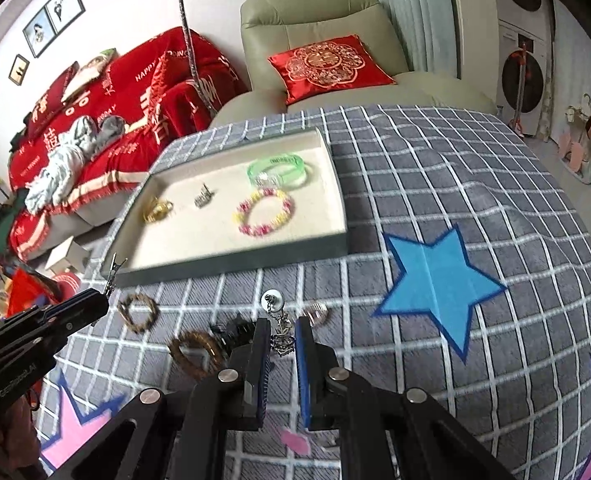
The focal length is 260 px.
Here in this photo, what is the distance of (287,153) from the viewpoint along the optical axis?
369mm

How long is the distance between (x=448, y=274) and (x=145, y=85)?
1.734 m

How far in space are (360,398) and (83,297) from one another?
18.8 centimetres

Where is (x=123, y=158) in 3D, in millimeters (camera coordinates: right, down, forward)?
(-782, -399, 944)

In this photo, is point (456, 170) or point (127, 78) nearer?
point (456, 170)

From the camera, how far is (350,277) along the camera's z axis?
0.714ft

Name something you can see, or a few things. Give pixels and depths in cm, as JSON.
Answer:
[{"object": "earring", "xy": [280, 332], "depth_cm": 12.7}]

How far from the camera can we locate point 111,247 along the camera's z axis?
0.273m

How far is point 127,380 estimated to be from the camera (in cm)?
18.5

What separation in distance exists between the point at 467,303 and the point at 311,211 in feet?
0.601

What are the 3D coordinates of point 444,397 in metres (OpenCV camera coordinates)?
(0.110, 0.109, 0.134)

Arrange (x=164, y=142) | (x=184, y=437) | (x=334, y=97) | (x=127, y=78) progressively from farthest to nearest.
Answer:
(x=127, y=78) → (x=164, y=142) → (x=334, y=97) → (x=184, y=437)

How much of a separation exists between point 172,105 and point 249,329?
927 mm

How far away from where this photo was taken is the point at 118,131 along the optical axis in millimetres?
1182

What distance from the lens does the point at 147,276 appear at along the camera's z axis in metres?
0.245

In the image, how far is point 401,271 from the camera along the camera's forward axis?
0.211 meters

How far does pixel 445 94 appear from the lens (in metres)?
0.633

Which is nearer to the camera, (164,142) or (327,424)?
(327,424)
